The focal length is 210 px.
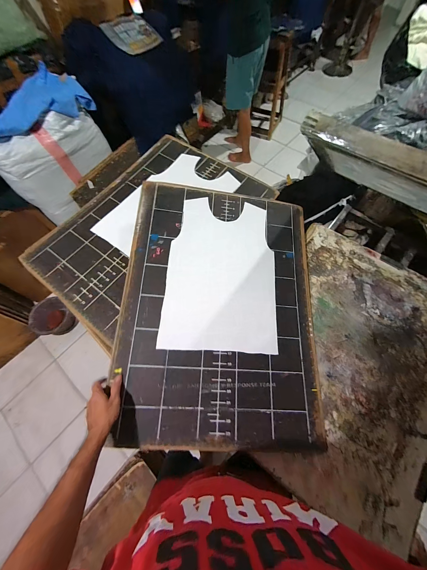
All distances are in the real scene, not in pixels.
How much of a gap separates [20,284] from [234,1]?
219.6cm

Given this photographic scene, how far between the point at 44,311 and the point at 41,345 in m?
0.29

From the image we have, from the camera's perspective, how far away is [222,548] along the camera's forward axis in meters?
0.22

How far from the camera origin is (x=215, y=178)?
2.786 feet

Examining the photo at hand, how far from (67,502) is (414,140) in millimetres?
1767

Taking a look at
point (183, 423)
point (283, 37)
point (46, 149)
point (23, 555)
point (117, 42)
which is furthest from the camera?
point (283, 37)

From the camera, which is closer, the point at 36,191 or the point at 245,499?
the point at 245,499

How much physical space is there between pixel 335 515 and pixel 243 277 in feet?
2.07

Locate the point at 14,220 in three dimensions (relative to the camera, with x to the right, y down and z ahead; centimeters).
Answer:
(-122.4, -39.7, 129.2)

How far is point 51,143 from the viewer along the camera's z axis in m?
1.09

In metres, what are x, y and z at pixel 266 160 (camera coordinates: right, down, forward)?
(0.547, -1.289, 2.165)

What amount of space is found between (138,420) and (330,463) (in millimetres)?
512

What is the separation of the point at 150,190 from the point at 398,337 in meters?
0.94

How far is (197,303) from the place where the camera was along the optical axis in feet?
2.12

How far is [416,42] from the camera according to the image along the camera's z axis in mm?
1590

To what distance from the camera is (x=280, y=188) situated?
1.46 metres

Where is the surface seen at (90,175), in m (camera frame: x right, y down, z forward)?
(-0.761, -0.679, 1.295)

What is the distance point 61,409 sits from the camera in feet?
4.50

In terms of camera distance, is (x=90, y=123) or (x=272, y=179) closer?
(x=90, y=123)

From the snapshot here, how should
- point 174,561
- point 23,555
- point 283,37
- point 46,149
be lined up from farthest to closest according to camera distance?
point 283,37, point 46,149, point 23,555, point 174,561

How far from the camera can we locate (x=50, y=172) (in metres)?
1.14

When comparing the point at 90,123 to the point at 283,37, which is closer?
the point at 90,123

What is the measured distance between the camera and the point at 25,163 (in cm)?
105.7
